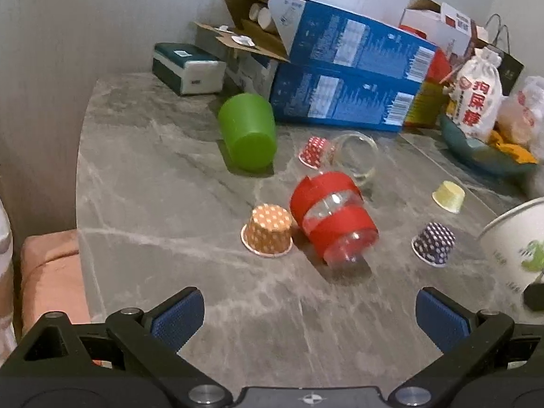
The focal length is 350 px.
[request] If this photo were printed and then turned round through a full circle, which side would the white paper cup at (525, 247) be on, left or right?
[reply] right
[request] From the camera's view, which side of the white paper cup at (525, 247) should I push, right or left, to slide it away from the green cup at (245, 116)?
[reply] left
[request] Suppose the gripper picks items starting from the bottom of the frame and working up. Which of the green cup at (245, 116) or the white paper cup at (525, 247) does it pick second?
[reply] the green cup
[request] With one ping from a sonar on the camera, would it pick up the echo off the green cup at (245, 116) before the one off the white paper cup at (525, 247)?
[reply] no
[request] If you scatter-plot the objects' pixel coordinates on matplotlib's default y-up axes without inverting them, which of the green cup at (245, 116) or the white paper cup at (525, 247) is plotted higher?
[reply] the white paper cup
[request] Suppose a radar at the camera lens pinged once. Would the echo off the orange dotted baking cup at (266, 234) arrive before the echo off the white paper cup at (525, 247)?
[reply] no
